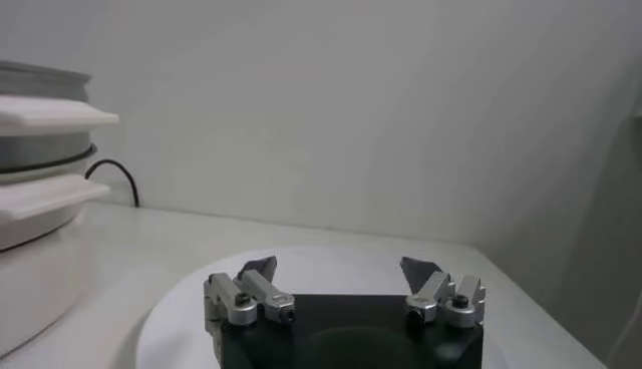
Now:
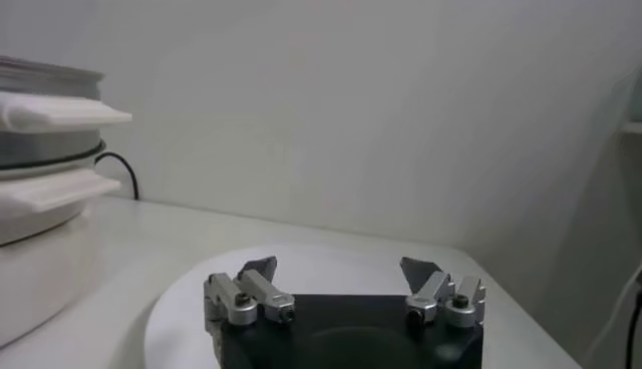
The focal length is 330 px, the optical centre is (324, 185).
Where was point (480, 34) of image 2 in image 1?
[480, 22]
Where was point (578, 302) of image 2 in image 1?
[595, 296]
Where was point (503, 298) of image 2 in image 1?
[515, 294]
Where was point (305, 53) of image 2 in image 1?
[301, 50]
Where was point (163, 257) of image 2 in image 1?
[162, 263]
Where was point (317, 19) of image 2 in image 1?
[311, 15]
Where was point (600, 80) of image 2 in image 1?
[608, 64]
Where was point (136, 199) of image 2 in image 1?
[137, 206]
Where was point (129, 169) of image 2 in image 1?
[129, 176]
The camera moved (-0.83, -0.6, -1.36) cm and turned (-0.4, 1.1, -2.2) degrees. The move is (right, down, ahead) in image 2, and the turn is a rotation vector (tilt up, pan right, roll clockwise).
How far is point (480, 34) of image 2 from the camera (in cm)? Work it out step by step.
In image 1: (480, 22)
Lens distortion: small
Corrected for the turn = (480, 22) rotated by (0.4, -1.1, 2.2) degrees = (479, 27)
Shift in y = 27 − 34 = -7 px, too small to triangulate
Depth ≈ 53.1 cm
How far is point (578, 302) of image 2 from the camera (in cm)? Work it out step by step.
In image 1: (595, 296)
Lens distortion: small
Corrected for the turn = (595, 296) rotated by (0.4, -1.1, 2.2) degrees = (580, 302)
Shift in x = 580 − 578 = 2 px, too small to triangulate
Depth ≈ 66.0 cm
